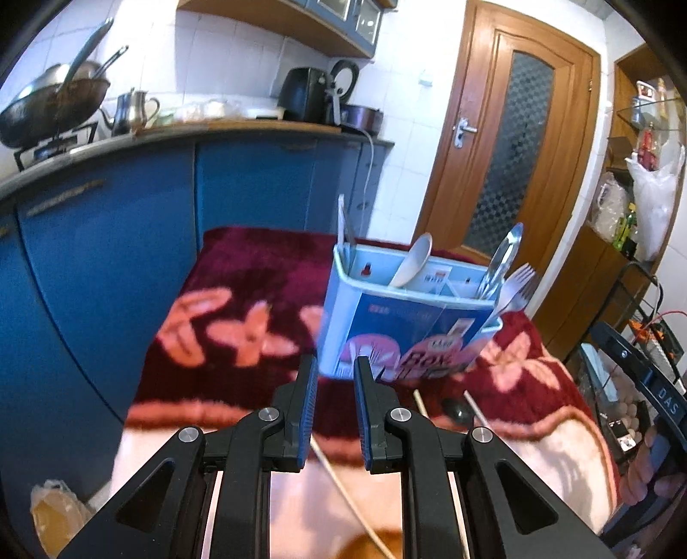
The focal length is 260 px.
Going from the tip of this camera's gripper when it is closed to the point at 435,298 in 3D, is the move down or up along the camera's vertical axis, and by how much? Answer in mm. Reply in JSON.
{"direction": "up", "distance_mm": 32}

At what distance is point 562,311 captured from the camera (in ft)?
3.243

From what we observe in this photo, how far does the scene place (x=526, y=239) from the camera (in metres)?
1.223

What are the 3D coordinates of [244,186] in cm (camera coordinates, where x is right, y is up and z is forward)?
(-23.4, 27.0, 59.9)

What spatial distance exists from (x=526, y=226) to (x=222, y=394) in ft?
5.268

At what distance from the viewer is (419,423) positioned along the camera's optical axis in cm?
7.2

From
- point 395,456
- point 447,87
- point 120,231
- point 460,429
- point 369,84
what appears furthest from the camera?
point 369,84

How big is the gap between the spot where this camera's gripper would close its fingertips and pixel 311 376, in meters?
0.029

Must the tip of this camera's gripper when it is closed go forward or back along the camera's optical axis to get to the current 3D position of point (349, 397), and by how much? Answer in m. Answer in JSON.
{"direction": "forward", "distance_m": 0.104}

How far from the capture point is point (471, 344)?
0.242 m

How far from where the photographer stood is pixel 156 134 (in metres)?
0.321

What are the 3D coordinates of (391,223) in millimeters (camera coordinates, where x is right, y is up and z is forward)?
(339, 442, 1600)

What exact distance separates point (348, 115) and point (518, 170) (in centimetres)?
96.5

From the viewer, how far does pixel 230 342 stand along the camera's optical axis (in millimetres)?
272

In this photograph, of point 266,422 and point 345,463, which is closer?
point 266,422

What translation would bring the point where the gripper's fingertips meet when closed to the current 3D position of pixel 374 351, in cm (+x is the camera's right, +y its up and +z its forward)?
(3.2, -1.5, 9.5)

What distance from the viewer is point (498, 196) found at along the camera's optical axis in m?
1.204

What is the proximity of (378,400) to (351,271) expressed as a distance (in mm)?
170

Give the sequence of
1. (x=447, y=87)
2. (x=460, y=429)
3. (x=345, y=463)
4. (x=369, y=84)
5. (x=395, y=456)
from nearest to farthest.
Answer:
(x=395, y=456)
(x=345, y=463)
(x=460, y=429)
(x=447, y=87)
(x=369, y=84)

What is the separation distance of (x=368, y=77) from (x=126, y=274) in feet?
5.221

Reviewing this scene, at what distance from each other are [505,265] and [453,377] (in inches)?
5.50

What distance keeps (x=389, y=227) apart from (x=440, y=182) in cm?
43.9

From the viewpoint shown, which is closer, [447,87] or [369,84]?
[447,87]

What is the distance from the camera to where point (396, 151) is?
136.2 cm

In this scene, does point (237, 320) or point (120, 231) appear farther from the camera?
point (120, 231)

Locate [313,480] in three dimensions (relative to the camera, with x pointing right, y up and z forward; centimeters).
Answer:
(-1.8, -14.2, 16.5)

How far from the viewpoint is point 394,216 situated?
5.139ft
